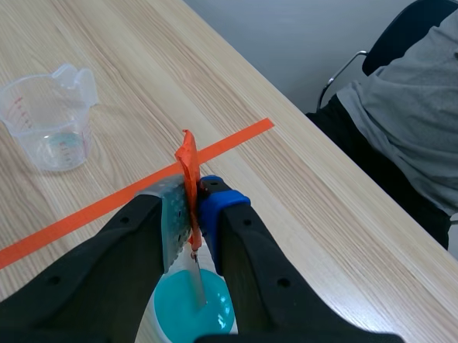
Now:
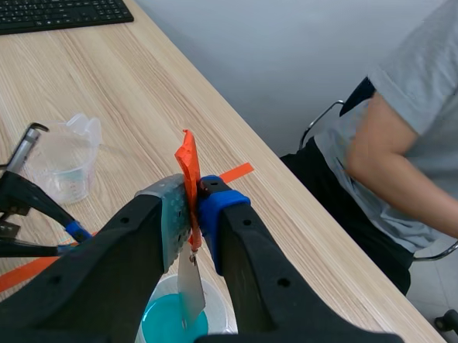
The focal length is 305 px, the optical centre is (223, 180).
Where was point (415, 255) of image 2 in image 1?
[452, 219]
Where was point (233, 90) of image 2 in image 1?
[242, 48]
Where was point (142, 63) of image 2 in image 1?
[139, 13]
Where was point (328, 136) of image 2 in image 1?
[354, 93]
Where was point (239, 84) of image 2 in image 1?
[248, 42]
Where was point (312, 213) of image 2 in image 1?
[345, 171]
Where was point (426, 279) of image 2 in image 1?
[454, 244]
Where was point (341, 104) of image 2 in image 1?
[364, 56]
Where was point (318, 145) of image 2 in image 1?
[343, 104]
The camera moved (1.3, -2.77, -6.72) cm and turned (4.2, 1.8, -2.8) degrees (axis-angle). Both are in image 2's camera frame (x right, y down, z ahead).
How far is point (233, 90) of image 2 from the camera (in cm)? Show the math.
Match in image 1: (242, 48)
Lens distortion: small
Without the rotation = (242, 48) rotated by (-4.2, -1.8, 2.8) degrees = (238, 75)
Disparity in y = 75 - 90 = -15 px
Pixels from centre = 75 - 180 = -105 px
Depth = (focal length * move down - pixels from centre * move ahead) / disparity = (305 * (-2.77) - (-105) * (-6.72)) / (-15) = (-844.85 - 705.6) / (-15) = -1550.45 / (-15) = 103.4 cm
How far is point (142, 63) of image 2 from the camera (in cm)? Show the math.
Match in image 1: (139, 13)
Lens distortion: small
Without the rotation = (139, 13) rotated by (-4.2, -1.8, 2.8) degrees = (139, 36)
Disparity in y = 36 - 63 = -27 px
Pixels from centre = 36 - 180 = -144 px
Depth = (focal length * move down - pixels from centre * move ahead) / disparity = (305 * (-2.77) - (-144) * (-6.72)) / (-27) = (-844.85 - 967.68) / (-27) = -1812.53 / (-27) = 67.1 cm
